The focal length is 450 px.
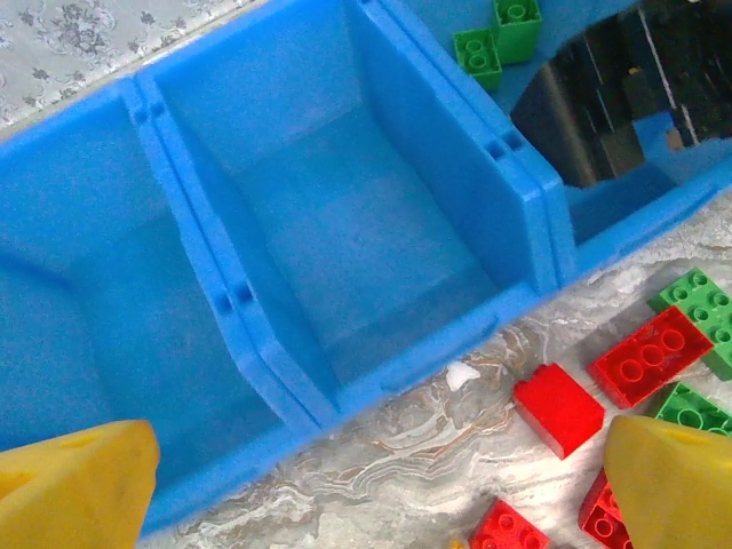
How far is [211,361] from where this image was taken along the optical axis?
0.320 meters

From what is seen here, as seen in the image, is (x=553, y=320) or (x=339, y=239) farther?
(x=339, y=239)

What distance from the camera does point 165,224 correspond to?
36.2cm

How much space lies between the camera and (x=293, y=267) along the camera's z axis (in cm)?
33.5

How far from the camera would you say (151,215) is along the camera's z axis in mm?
361

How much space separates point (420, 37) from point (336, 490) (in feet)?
0.906

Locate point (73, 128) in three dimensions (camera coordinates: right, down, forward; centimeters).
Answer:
(-18.2, -9.0, 27.1)

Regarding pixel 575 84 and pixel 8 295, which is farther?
pixel 8 295

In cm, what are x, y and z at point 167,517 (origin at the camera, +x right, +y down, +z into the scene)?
(-10.0, 11.8, 21.7)

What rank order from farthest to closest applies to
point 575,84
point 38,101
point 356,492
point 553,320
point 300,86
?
point 38,101, point 300,86, point 553,320, point 356,492, point 575,84

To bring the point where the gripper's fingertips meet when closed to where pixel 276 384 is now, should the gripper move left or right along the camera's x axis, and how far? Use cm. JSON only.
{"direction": "left", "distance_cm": 4.4}

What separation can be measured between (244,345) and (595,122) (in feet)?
0.595

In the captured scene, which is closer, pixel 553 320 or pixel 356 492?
pixel 356 492

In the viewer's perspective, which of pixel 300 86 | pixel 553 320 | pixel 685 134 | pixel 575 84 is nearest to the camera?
pixel 685 134

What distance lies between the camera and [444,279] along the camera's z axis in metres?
0.314

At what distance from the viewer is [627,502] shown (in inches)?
3.37

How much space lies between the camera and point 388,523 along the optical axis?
0.273 meters

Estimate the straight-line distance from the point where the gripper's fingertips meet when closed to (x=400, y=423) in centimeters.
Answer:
20.9

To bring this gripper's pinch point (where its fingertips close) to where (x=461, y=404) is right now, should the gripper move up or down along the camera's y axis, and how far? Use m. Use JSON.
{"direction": "down", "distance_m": 0.049}

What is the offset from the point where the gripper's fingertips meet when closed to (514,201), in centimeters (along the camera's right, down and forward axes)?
(6.6, -7.0, 11.8)

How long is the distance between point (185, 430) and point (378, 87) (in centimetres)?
27.4

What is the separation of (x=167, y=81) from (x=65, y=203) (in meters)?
0.115

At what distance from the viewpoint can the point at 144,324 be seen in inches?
13.30

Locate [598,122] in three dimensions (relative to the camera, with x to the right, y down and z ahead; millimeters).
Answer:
(99, -66, 194)

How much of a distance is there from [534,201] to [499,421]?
150mm

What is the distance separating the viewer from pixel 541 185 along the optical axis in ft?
0.661

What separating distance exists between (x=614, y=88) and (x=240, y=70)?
227 millimetres
